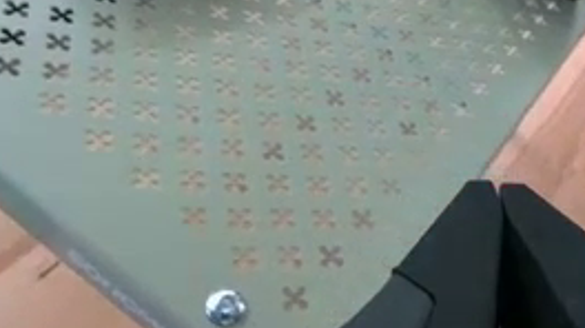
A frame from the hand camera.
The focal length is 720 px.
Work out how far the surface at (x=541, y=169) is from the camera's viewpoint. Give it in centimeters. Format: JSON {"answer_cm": 44.8}
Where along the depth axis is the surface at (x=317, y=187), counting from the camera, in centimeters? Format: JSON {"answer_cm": 20.1}
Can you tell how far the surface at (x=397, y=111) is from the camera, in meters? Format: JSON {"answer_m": 0.227}
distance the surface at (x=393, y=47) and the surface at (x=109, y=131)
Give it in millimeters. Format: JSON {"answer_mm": 100}
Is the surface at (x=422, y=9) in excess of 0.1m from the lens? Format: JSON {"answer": true}
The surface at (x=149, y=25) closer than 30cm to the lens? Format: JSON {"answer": true}
